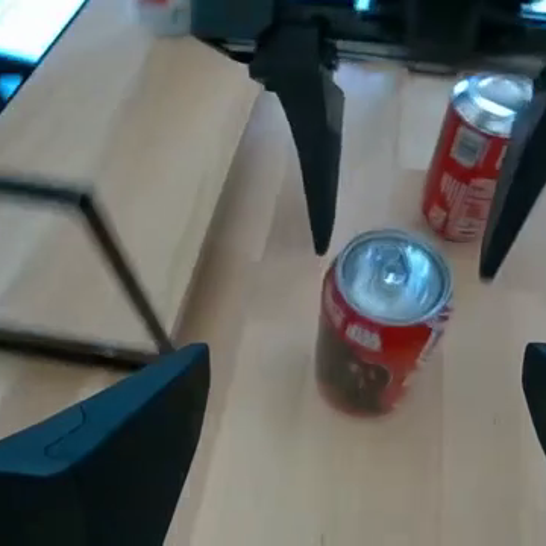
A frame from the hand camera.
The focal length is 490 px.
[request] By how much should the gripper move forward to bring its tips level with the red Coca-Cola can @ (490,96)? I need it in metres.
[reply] 0.23 m
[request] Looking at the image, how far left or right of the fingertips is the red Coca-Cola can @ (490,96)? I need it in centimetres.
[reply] 10 cm right
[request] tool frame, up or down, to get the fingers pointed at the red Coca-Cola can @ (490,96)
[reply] up
